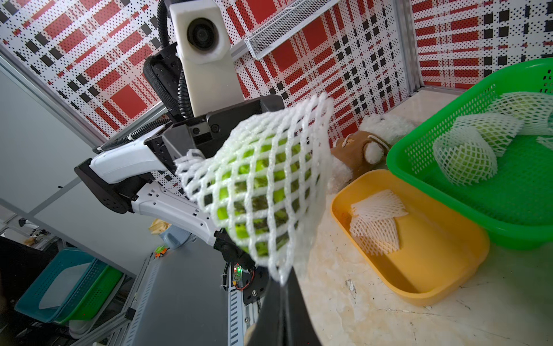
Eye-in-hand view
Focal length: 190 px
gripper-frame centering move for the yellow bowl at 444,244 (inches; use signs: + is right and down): [+11.4, +6.8]
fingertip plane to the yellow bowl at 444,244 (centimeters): 19.0
